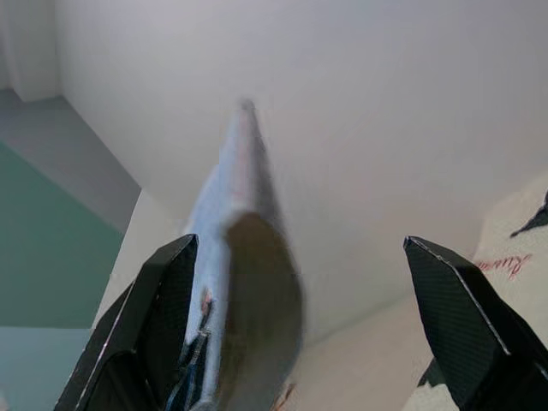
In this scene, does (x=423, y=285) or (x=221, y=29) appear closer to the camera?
(x=423, y=285)

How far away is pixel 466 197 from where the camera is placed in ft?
2.952

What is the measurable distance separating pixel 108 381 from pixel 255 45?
0.877 meters

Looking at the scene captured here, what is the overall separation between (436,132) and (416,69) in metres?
0.164

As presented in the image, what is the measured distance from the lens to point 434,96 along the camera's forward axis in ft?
2.800

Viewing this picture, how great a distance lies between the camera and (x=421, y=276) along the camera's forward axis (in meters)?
0.101

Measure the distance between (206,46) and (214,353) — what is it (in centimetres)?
91.9

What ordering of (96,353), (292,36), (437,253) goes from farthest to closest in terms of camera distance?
(292,36), (437,253), (96,353)

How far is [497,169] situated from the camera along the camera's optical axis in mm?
842

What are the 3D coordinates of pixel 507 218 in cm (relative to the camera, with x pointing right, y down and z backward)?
(59.0, 4.7, -86.0)

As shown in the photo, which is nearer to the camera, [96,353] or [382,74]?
[96,353]

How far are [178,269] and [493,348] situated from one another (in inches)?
2.86

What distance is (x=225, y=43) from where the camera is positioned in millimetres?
863

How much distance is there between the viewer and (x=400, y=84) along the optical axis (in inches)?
34.76

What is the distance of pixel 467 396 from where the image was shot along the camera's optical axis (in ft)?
0.245

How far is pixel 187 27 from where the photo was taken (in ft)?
2.909

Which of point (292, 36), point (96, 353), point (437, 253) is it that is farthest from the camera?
point (292, 36)

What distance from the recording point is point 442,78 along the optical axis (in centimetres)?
83.6

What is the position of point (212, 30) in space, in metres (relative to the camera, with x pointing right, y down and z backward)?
(-0.147, -0.423, -0.863)

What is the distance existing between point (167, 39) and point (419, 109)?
27.01 inches

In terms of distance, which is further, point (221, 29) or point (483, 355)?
point (221, 29)

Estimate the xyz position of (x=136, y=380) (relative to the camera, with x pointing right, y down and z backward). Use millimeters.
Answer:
(-26, 35, -66)
